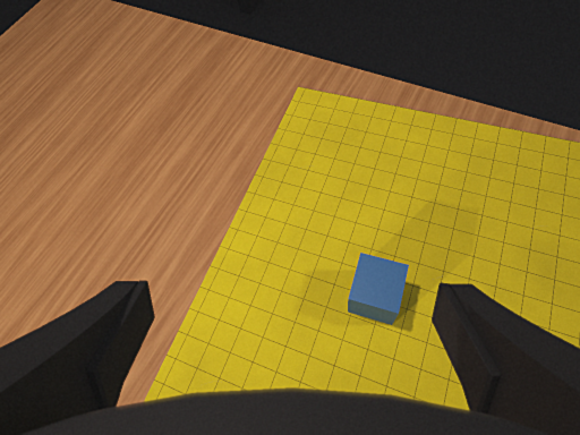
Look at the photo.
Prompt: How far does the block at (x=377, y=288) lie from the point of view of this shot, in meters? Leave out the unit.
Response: 0.248

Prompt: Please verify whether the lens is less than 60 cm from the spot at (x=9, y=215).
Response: yes

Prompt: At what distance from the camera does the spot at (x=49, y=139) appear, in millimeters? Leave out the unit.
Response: 396

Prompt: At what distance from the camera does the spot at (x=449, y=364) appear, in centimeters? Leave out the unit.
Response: 25.6

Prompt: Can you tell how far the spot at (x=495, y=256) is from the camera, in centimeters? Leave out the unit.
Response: 28.5

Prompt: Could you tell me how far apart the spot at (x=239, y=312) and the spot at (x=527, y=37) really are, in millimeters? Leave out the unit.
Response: 1536

